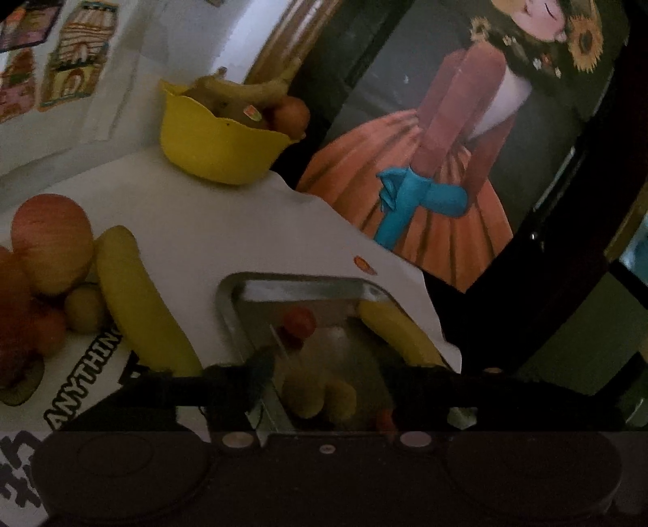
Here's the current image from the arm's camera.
Looking at the image, the yellow plastic bowl at (217, 148) is positioned relative to the metal tray at (253, 303) in this vertical direction: up.
For it to be horizontally centred in the picture, the yellow plastic bowl at (217, 148) would have to travel to the right.
The move from the yellow plastic bowl at (217, 148) to the small red tomato at (300, 322) in camera left/right, up/down and forward/back is 10.9 cm to the right, 18.8 cm down and 8.4 cm back.
